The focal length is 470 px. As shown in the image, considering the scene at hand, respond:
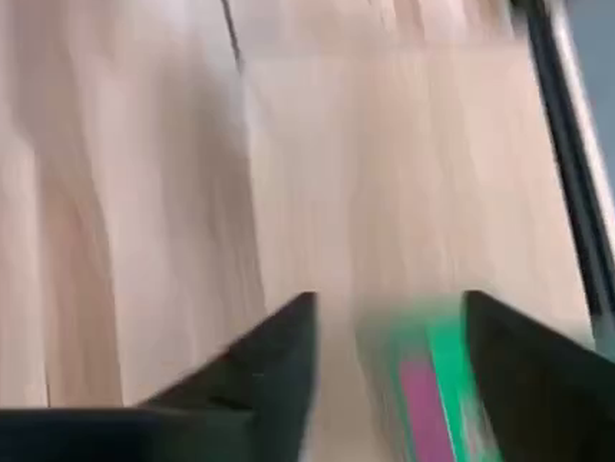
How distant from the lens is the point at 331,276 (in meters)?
0.270

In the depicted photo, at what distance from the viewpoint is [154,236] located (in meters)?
0.320

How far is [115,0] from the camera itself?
0.351m

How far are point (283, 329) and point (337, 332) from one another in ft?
0.612

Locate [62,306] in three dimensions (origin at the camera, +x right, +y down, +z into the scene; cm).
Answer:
(-15.5, 4.8, 31.0)

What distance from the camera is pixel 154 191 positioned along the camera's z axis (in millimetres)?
326

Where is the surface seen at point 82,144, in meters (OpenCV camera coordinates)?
(-0.152, -0.059, 0.331)

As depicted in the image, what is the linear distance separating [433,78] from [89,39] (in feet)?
0.801

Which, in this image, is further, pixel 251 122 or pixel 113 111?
pixel 113 111

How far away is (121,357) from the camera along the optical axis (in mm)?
305

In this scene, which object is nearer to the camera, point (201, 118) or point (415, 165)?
point (415, 165)

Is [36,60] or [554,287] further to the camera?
[36,60]

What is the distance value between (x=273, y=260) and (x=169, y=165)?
0.367 feet

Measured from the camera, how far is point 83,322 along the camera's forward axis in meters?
0.309

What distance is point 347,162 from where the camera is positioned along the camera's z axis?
283mm

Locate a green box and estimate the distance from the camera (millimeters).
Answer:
(423,401), 258 millimeters

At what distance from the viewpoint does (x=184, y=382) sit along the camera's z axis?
66 millimetres

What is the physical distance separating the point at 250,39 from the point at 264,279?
18.6 cm
